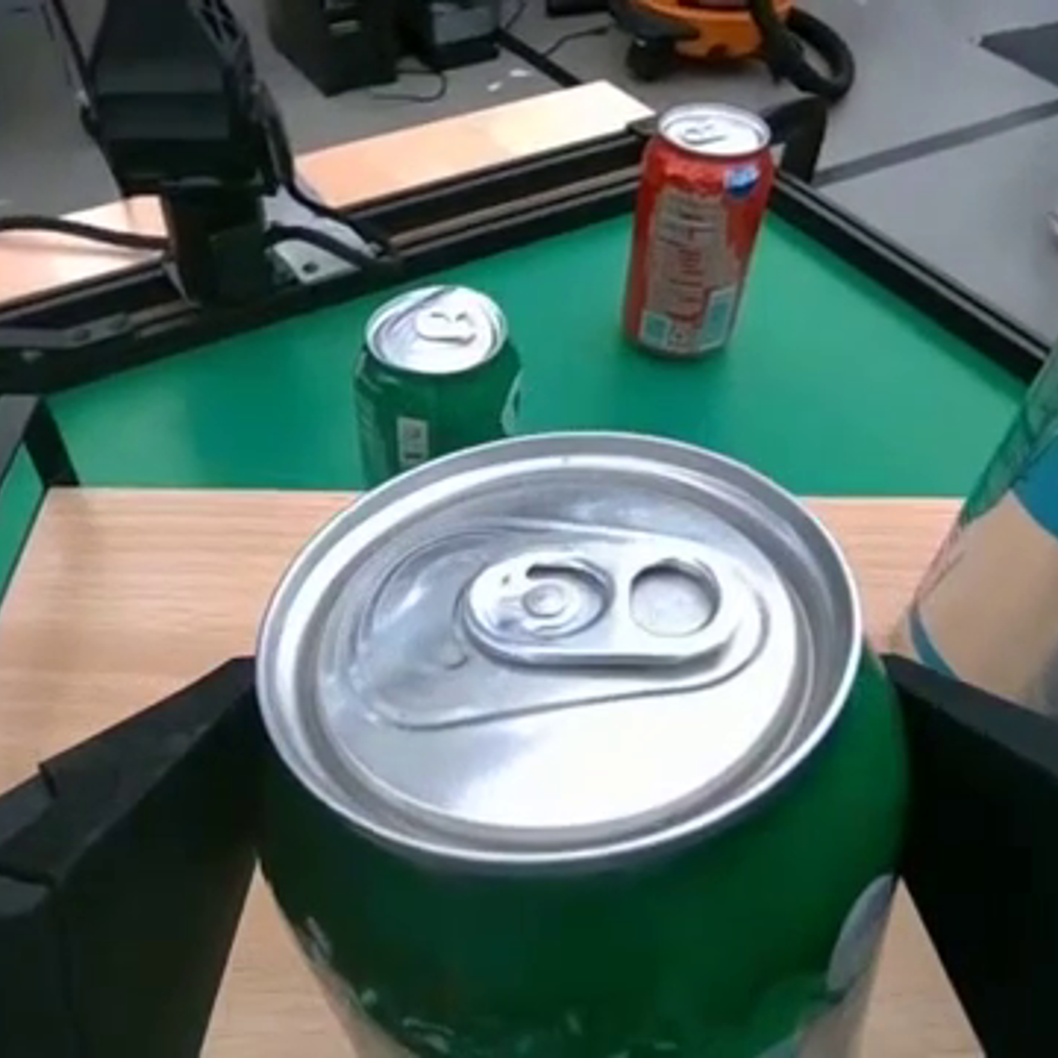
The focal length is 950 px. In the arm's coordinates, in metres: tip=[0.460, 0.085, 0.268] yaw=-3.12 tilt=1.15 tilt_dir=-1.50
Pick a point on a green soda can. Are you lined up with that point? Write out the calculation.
Green soda can: pixel (574, 733)
Where the gripper would land if lowered straight down: (561, 694)
Offset right in the image ≈ 0.001 m
Offset up in the image ≈ -0.018 m
Image right, in the arm's axes = (cos(yaw), sin(yaw)) = (cos(-3.12), sin(-3.12)) = (-1.000, -0.022)
Image up, in the arm's axes = (-sin(yaw), cos(yaw)) = (0.022, -1.000)
Move = offset right · image right + offset up · image up = 0.001 · (-1.000, -0.022) + (-0.018) · (0.022, -1.000) = (-0.001, 0.018) m
Goal = tip + move = (0.460, 0.085) + (-0.001, 0.018) = (0.459, 0.103) m
Distance to move = √((-0.001)² + 0.018²) = 0.018 m
Lined up (within 0.02 m)? 0.018 < 0.02, so yes
